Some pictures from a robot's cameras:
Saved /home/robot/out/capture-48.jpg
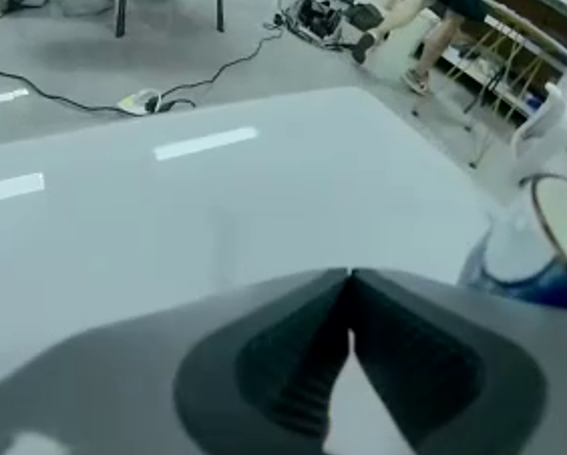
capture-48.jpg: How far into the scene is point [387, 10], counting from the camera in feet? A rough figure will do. 7
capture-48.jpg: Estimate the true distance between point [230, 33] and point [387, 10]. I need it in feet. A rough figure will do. 6
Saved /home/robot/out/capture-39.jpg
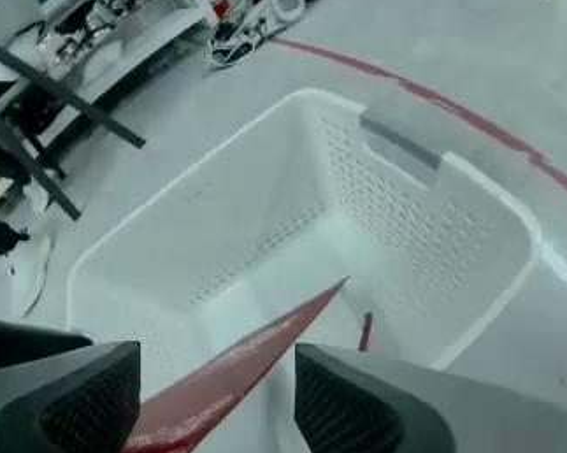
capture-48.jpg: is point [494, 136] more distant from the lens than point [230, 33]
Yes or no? yes
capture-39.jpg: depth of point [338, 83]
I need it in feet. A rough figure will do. 2
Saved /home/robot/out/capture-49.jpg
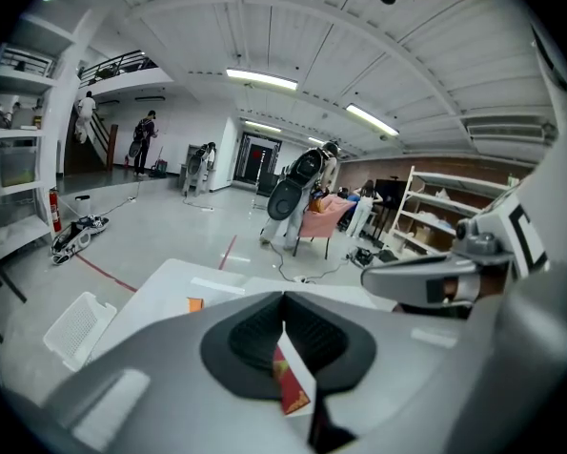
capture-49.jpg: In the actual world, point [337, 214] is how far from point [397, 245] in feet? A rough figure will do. 7
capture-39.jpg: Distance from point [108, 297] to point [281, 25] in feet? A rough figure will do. 3
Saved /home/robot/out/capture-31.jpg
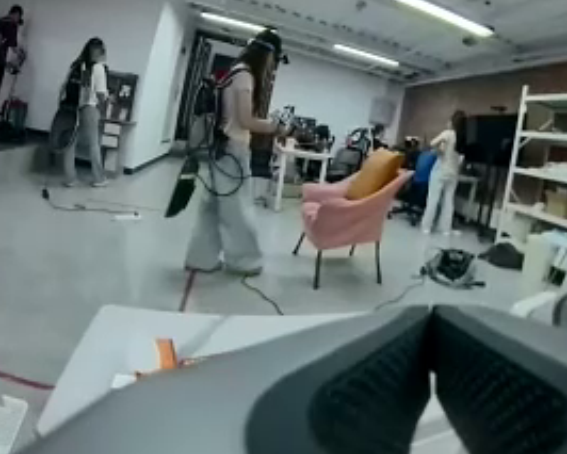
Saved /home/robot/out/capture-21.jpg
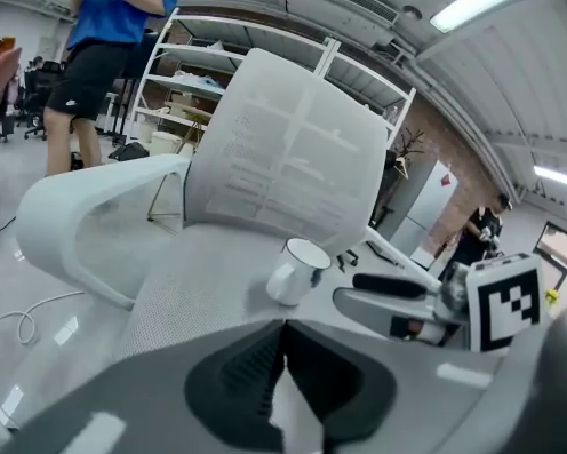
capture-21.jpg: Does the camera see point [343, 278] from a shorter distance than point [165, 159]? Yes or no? no
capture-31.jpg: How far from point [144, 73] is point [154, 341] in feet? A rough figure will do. 14
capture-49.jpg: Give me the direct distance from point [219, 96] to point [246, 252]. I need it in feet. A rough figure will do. 15
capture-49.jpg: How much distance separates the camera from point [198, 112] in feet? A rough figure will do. 10
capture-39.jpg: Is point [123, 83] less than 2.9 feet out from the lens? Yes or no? no
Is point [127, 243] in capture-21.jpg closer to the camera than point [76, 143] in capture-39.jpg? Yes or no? yes
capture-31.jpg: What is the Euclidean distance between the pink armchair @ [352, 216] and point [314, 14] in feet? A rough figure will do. 13
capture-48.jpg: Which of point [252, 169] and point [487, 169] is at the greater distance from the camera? point [487, 169]
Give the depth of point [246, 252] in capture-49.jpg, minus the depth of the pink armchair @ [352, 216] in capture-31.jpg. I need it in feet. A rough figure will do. -2
